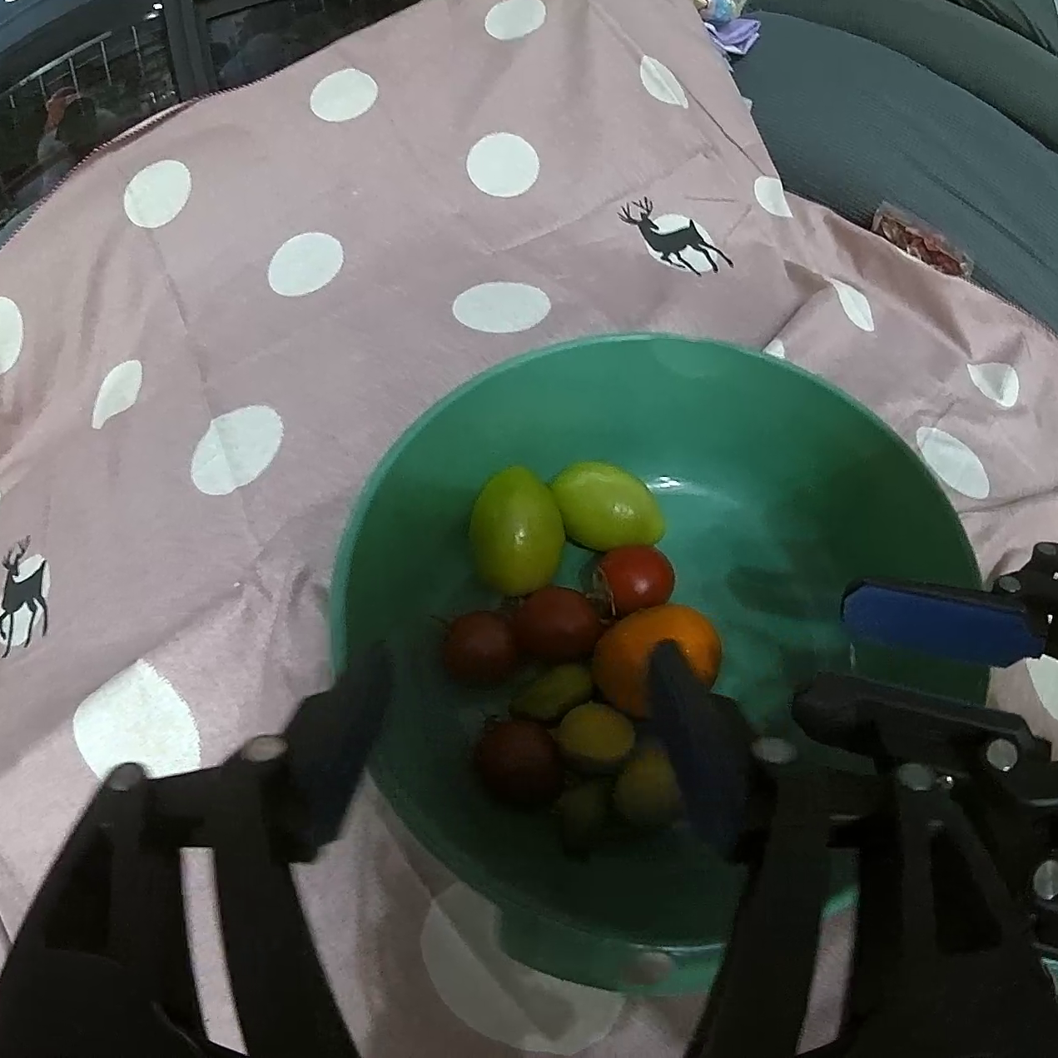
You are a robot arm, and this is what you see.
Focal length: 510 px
> How far away does the green bowl seen at (789, 496) sit from the point where this was shot?
about 21.2 cm
> Before the grasp: does the yellow-green fruit seen at (516, 529) fit within a 8 cm grip aperture? True or false?
true
> The orange seen at (623, 653) vs the yellow-green fruit seen at (516, 529), which is nearer the lens?
the orange
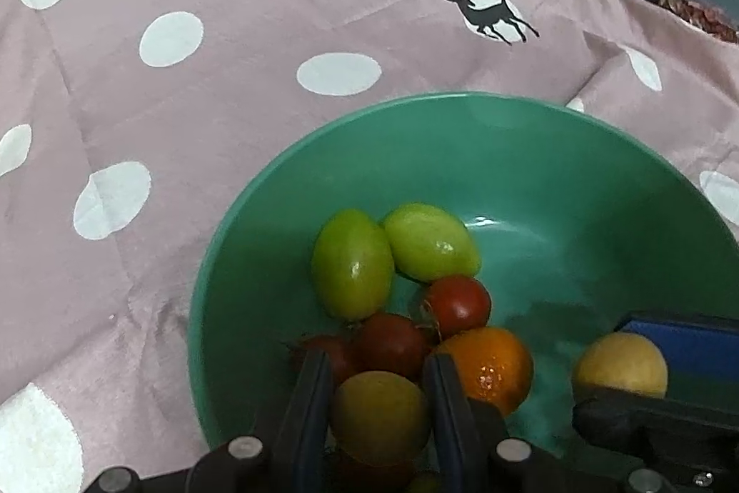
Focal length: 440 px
> How far away does the yellow-green fruit seen at (353, 268) sit from the point where this was shot?
about 19.2 cm
> The green bowl seen at (587, 229) vs the orange seen at (492, 361), which is nearer the lens?
the orange
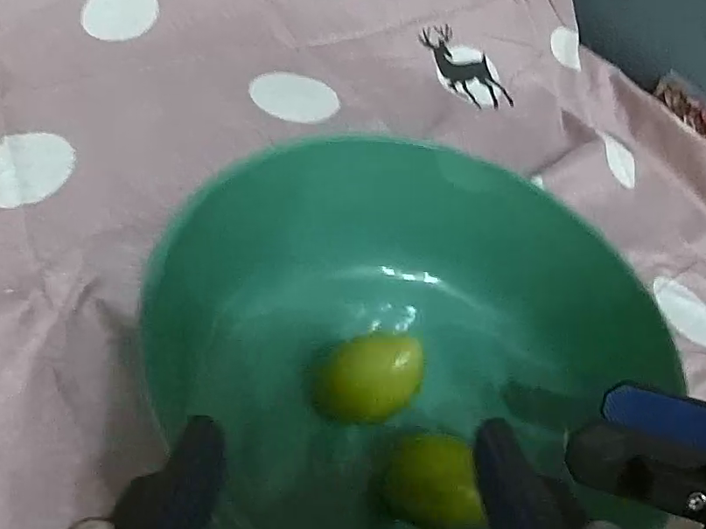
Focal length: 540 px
> How far away does the green fruit seen at (375, 371) sit from the point where this was shot?
about 19.9 cm
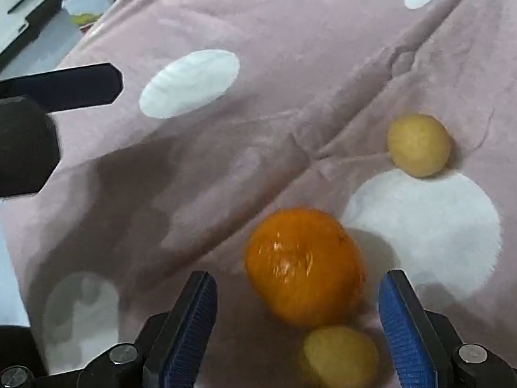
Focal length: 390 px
> How far away does the orange seen at (303, 264) sit from the point where this was shot?
about 11.8 cm
